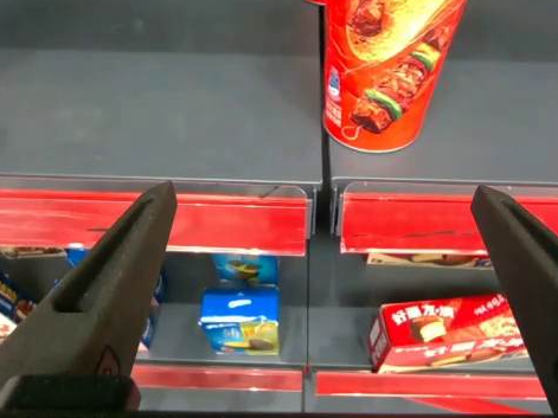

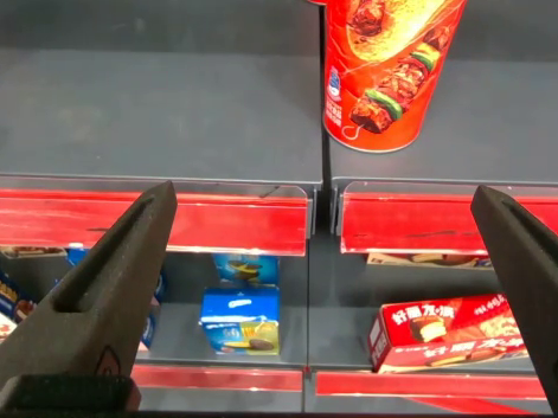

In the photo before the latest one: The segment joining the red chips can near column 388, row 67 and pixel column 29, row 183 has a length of 8.8 in.
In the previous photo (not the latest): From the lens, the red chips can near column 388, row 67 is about 7.8 in away.
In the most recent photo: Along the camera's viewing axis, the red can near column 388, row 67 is 7.8 in out.
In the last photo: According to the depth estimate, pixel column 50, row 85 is 11.9 in from the camera.
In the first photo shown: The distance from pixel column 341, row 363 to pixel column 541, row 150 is 13.9 in.
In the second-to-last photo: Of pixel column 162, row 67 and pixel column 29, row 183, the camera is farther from pixel column 162, row 67.
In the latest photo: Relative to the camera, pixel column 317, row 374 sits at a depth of 19.4 in.
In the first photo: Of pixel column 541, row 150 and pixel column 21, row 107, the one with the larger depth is pixel column 21, row 107.
